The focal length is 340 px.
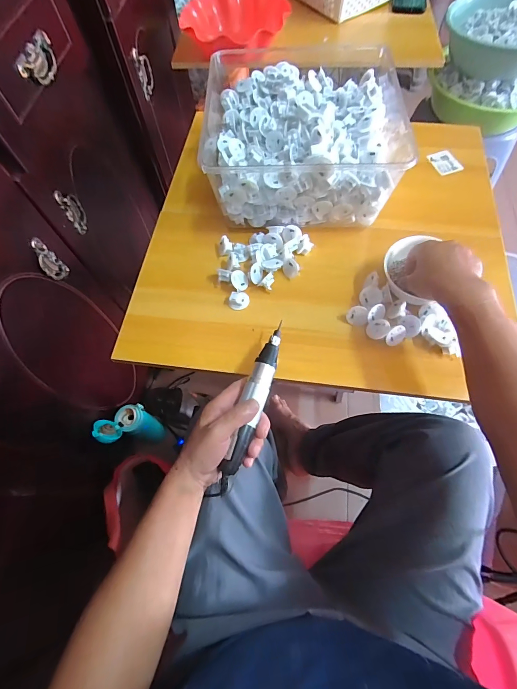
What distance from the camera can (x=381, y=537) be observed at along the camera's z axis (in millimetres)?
466

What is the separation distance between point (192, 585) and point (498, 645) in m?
0.344

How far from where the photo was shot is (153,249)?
0.573 m

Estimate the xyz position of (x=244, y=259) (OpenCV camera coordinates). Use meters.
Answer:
(-0.023, -0.141, 0.559)

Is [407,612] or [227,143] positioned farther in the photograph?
[227,143]

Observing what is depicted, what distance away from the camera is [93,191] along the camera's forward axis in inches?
25.35

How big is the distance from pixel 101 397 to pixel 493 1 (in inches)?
49.96

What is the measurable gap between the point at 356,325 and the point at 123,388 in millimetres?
595

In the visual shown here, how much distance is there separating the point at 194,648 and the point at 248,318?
41.2 centimetres

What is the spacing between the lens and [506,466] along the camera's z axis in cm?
32.9

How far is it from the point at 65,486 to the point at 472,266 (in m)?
0.723

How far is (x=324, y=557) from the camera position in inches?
20.24

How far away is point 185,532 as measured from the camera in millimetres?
384

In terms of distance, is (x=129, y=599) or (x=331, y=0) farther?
(x=331, y=0)

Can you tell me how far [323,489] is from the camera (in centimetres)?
83.5

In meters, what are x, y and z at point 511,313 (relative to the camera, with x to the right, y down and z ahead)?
(0.379, -0.046, 0.505)

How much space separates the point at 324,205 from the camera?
52.7cm

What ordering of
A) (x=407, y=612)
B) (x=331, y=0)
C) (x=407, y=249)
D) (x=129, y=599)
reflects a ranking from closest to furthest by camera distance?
(x=129, y=599), (x=407, y=612), (x=407, y=249), (x=331, y=0)

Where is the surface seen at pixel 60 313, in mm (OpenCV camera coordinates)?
(-348, -55, 593)

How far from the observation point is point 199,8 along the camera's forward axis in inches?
28.14

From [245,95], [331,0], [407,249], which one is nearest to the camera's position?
[407,249]

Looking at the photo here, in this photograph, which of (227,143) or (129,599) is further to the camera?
(227,143)

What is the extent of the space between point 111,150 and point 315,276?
1.632 feet
